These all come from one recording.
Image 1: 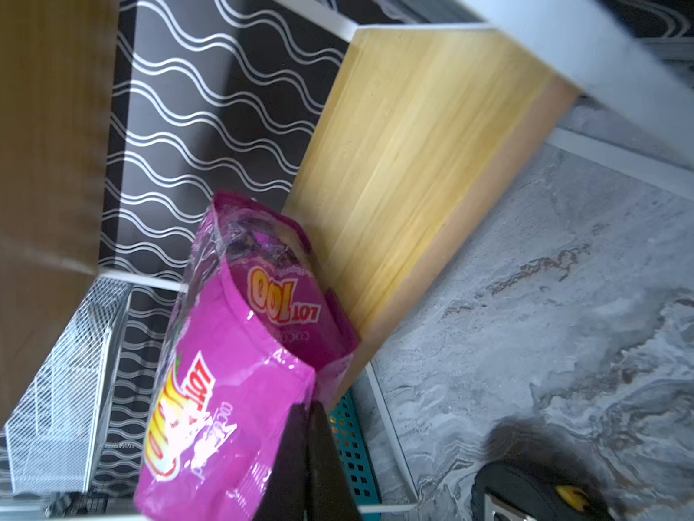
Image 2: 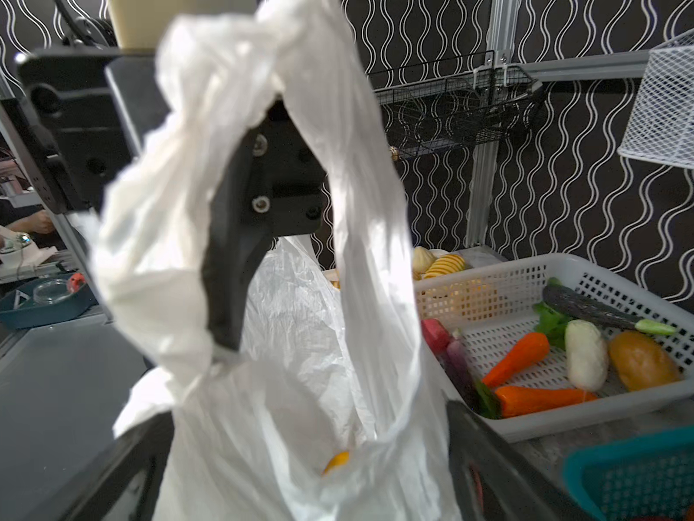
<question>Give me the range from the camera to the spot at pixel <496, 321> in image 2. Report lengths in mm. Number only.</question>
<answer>596</answer>
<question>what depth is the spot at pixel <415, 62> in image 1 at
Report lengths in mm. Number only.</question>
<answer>139</answer>
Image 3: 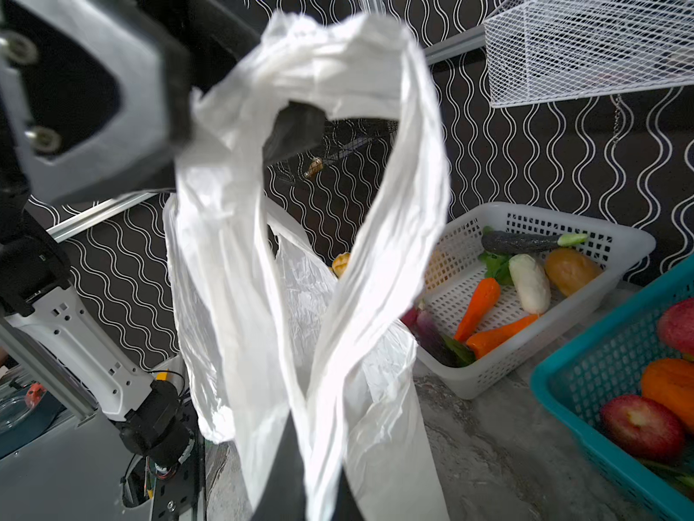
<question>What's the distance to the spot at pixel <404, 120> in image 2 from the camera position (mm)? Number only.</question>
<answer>708</answer>
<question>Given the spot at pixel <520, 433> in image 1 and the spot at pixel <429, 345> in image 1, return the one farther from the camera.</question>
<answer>spot at pixel <429, 345> in image 1</answer>
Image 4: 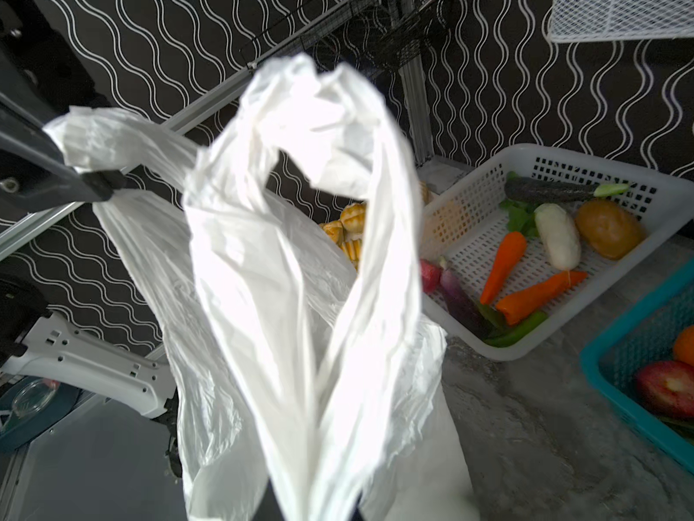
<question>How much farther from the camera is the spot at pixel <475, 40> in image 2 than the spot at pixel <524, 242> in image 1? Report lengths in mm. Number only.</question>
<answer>422</answer>
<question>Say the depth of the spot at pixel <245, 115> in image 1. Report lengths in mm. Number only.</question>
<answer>356</answer>
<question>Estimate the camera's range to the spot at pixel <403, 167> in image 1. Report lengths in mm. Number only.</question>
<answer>128</answer>
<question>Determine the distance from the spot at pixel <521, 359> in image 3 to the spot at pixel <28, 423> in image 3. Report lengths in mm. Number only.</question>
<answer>1028</answer>
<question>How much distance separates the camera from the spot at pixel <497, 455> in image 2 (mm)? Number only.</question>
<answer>77</answer>
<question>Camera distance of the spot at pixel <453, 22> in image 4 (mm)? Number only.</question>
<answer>601</answer>
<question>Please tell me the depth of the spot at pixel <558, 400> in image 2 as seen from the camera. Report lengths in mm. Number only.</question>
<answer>436</answer>
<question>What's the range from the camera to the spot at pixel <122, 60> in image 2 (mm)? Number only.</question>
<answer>73</answer>
